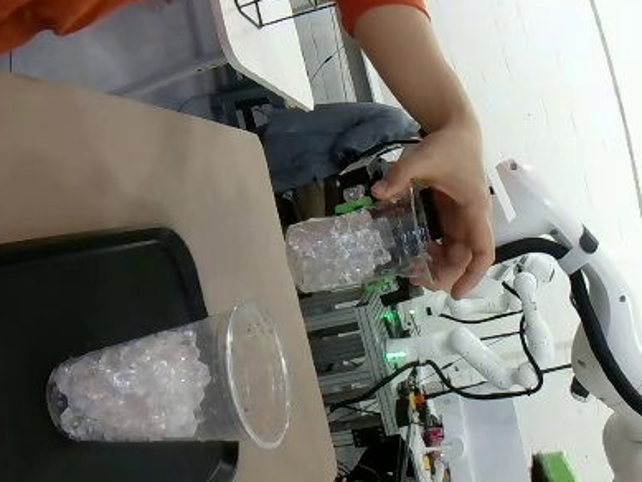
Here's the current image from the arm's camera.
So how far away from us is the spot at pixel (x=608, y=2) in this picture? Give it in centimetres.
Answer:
355.4
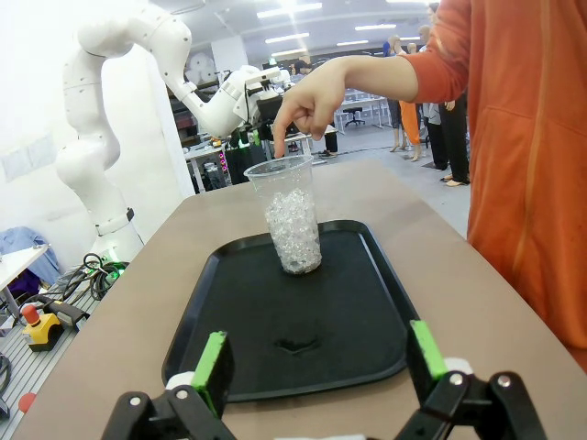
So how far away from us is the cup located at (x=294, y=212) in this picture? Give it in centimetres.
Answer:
39.7
